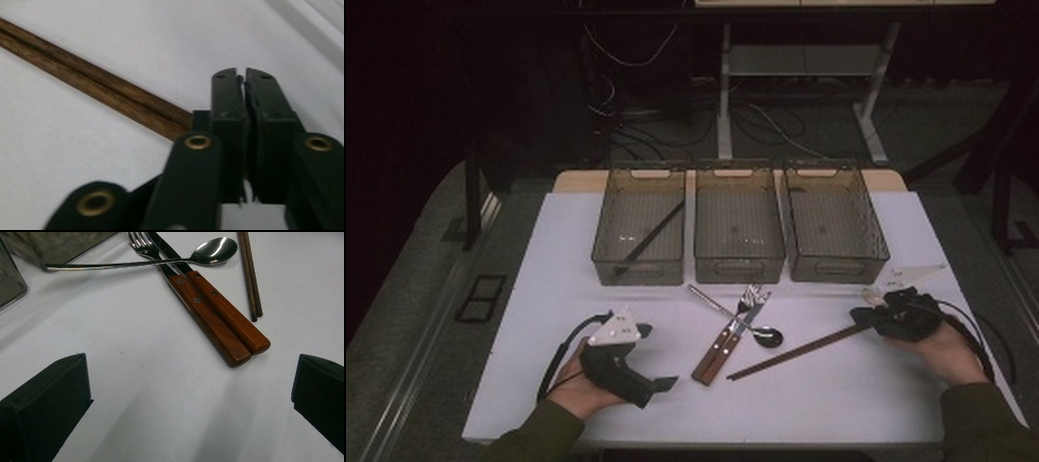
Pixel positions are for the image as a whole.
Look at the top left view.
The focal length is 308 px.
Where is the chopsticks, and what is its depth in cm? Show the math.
Position in the image: (52, 62)
Endpoints: (42, 67), (54, 43)
Apparent span = sqrt((54 - 42)^2 + (67 - 43)^2) = 27 px
Real span: about 1.2 cm
Depth = focal length * real span / apparent span = 308 * 1.2 / 27 = 13.7 cm
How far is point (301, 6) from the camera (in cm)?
14.5
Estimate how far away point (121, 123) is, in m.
0.124
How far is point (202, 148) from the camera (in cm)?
6.6
